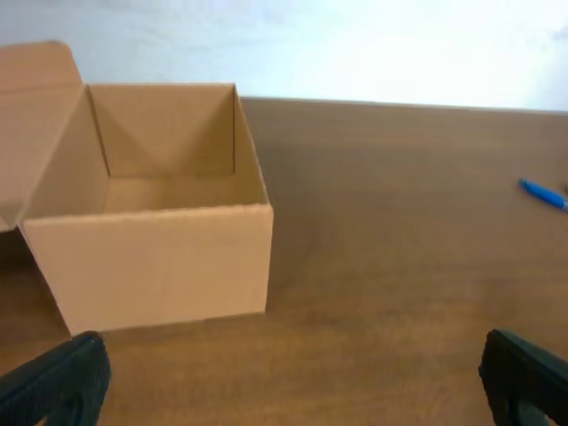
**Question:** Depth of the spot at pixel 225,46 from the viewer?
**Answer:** About 557 mm

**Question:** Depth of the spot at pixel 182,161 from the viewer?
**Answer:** About 405 mm

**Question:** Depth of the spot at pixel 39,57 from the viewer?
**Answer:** About 328 mm

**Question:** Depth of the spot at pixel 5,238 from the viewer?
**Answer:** About 325 mm

